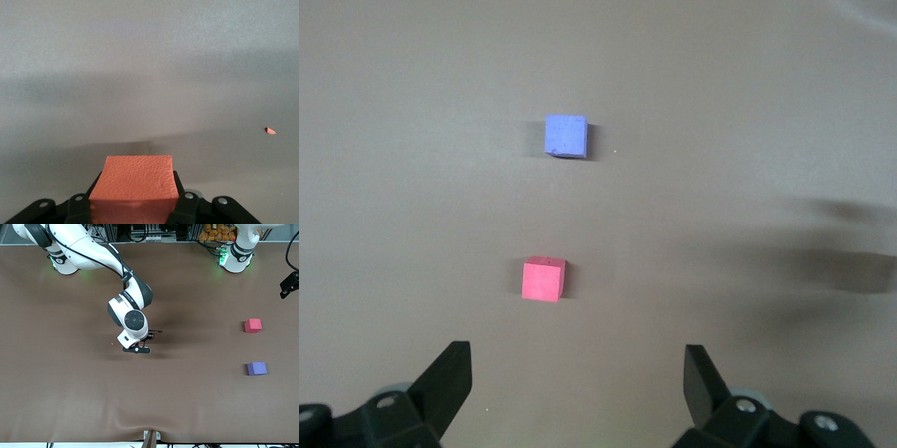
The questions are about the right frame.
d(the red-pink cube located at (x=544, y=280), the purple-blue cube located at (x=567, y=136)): 9.1 inches
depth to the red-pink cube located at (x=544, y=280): 23.1 inches
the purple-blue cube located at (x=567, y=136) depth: 22.1 inches
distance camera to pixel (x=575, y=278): 25.4 inches
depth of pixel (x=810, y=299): 25.1 inches
